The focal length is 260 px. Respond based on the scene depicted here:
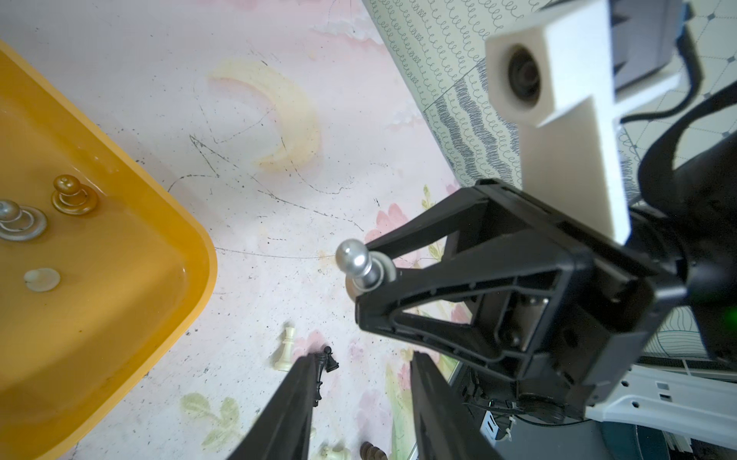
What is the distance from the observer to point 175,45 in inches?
11.61

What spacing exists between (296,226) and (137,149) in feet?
0.549

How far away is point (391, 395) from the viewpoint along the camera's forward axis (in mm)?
332

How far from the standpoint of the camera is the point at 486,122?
1.846ft

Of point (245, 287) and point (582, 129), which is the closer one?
point (582, 129)

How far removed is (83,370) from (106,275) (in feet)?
0.212

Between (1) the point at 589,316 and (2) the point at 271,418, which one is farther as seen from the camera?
(1) the point at 589,316

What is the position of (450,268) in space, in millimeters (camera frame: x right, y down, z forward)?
(35, 17, 105)

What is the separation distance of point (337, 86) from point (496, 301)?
417 millimetres

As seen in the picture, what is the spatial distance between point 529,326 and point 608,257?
0.039 m

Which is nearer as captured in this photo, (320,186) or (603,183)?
(603,183)

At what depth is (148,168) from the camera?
0.248 meters

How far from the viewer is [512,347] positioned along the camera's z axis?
0.370 ft

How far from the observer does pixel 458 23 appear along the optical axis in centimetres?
52.5

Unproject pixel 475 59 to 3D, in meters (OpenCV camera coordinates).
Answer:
(0.230, -0.316, 0.531)

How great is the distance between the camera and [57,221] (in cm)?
20.0

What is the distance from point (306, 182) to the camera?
0.347 m

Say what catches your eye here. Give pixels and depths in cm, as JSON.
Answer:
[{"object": "silver pawn", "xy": [361, 265], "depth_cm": 9.9}]
